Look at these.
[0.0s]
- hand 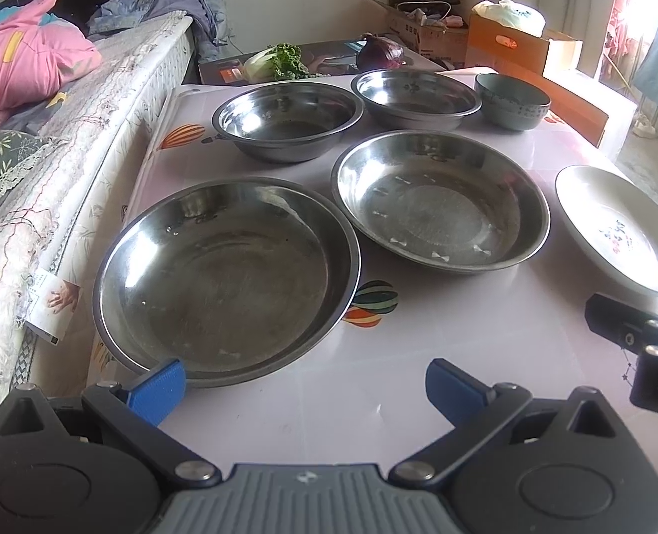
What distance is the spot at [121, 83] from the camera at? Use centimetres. approx. 54.5 cm
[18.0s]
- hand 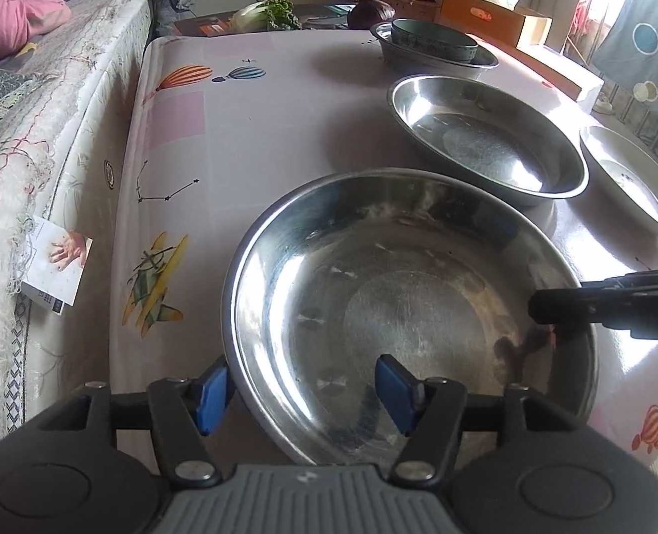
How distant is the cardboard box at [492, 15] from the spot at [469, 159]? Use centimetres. approx. 99.2 cm
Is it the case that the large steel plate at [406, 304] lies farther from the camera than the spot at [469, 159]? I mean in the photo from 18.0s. no
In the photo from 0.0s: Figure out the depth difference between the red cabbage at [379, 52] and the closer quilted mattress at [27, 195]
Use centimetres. approx. 37.0 cm
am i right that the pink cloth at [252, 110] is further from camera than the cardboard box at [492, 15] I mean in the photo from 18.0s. no
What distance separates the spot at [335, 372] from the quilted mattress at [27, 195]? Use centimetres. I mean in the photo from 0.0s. approx. 33.1 cm
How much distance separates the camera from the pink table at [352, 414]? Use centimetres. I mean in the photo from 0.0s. approx. 21.4 cm
